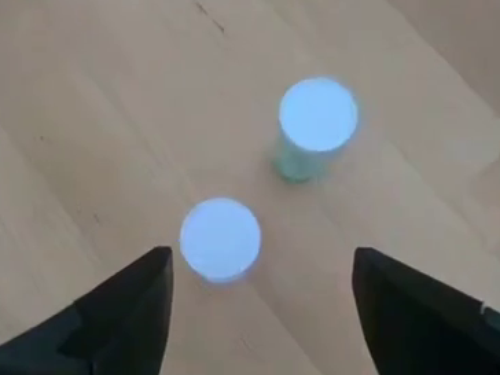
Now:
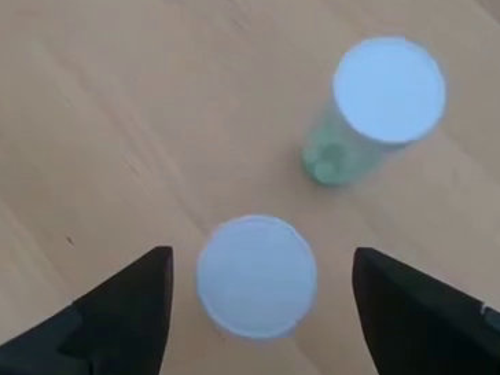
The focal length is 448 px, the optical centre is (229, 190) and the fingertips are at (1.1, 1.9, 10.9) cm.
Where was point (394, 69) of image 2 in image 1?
[322, 101]
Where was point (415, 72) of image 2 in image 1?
[335, 103]
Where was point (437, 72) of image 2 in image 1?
[351, 101]
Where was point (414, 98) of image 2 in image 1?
[335, 121]
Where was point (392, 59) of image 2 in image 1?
[318, 95]
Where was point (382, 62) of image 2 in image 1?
[314, 96]
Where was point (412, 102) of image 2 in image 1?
[333, 123]
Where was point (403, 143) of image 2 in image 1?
[328, 152]
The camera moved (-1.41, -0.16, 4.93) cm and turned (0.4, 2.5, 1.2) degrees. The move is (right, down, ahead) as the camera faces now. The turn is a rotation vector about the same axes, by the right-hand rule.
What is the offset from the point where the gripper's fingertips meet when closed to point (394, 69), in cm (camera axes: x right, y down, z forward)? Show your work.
In image 1: (322, 101)
Lens distortion: small
Corrected for the turn = (322, 101) rotated by (-0.4, -2.5, -1.2) degrees = (300, 103)
Disparity in x = 300 - 394 = -94 px
Pixels from centre = 300 - 229 = 71 px
Depth = (focal length * move right - pixels from centre * move ahead) / disparity = (448 * (-1.41) - 71 * 4.93) / (-94) = (-631.68 - 350.03) / (-94) = -981.71 / (-94) = 10.4 cm
Right of the camera = (x - centre x) * depth / focal length = (394 - 229) * 10.4 / 448 = 3.8 cm
Down from the camera = (y - centre y) * depth / focal length = (69 - 190) * 10.4 / 448 = -2.8 cm
Offset = (right, down, depth) - fingertips = (3.8, -2.8, 10.4) - (1.1, 1.9, 10.9) = (2.7, -4.7, -0.5) cm
Between the fingers? no
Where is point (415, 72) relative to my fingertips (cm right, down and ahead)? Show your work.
In image 1: (335, 103)
Lens distortion: small
Corrected for the turn = (335, 103) rotated by (-0.4, -2.5, -1.2) degrees = (313, 105)
Disparity in x = 313 - 415 = -102 px
Pixels from centre = 313 - 229 = 84 px
Depth = (focal length * move right - pixels from centre * move ahead) / disparity = (448 * (-1.41) - 84 * 4.93) / (-102) = (-631.68 - 414.12) / (-102) = -1045.8 / (-102) = 10.3 cm
Right of the camera = (x - centre x) * depth / focal length = (415 - 229) * 10.3 / 448 = 4.3 cm
Down from the camera = (y - centre y) * depth / focal length = (72 - 190) * 10.3 / 448 = -2.7 cm
Offset = (right, down, depth) - fingertips = (4.3, -2.7, 10.3) - (1.1, 1.9, 10.9) = (3.2, -4.6, -0.6) cm
Between the fingers? no
